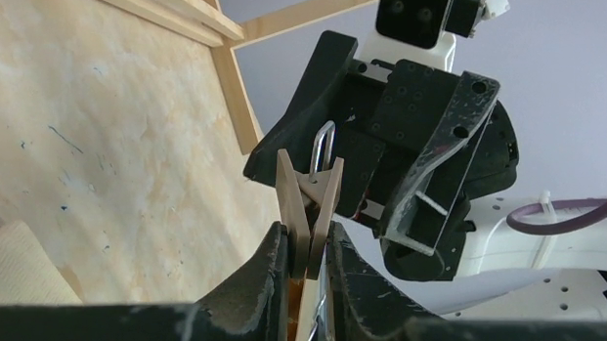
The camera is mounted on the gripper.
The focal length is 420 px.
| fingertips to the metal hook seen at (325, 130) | 3.9 inches |
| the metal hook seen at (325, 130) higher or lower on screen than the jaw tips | higher |
